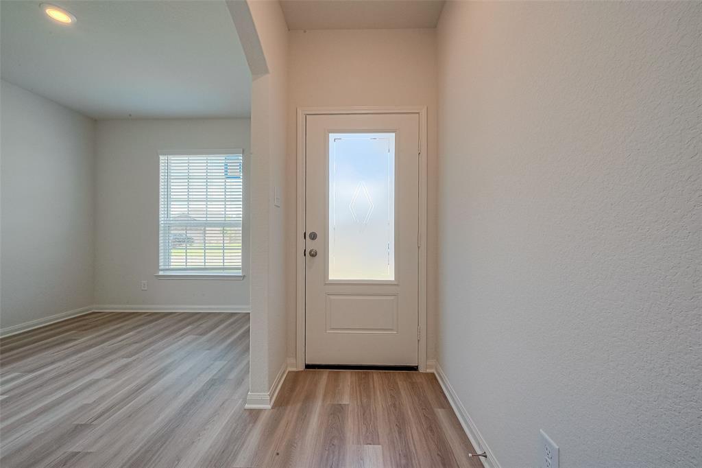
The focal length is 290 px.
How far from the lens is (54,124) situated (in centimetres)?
360

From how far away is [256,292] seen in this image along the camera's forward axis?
1753 millimetres

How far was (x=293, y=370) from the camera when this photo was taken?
2.26m

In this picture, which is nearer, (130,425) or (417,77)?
(130,425)

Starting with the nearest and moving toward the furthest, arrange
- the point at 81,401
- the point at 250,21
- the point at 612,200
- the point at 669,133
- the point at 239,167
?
1. the point at 669,133
2. the point at 612,200
3. the point at 250,21
4. the point at 81,401
5. the point at 239,167

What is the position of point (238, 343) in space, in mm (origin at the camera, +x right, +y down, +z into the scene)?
(-1127, 1099, 2898)

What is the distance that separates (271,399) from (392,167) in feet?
6.07

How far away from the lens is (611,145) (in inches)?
25.8

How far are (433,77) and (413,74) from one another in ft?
0.53

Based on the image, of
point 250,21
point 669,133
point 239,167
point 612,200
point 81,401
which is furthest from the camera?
point 239,167

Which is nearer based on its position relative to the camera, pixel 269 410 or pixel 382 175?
pixel 269 410

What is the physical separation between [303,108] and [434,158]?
1113mm

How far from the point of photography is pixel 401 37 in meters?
2.31

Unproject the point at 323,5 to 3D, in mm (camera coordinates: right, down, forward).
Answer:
(-199, -1637, 2070)

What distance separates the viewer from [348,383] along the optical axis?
2.06m

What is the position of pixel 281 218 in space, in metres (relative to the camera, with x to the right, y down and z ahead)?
(-0.51, -0.11, 2.11)

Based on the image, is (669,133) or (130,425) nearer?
(669,133)

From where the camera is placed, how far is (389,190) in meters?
2.33

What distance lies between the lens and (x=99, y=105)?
3.68m

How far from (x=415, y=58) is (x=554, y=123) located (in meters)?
1.81

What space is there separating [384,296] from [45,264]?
4.13m

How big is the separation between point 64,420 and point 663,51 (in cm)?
283

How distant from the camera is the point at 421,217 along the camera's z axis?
2.28 metres
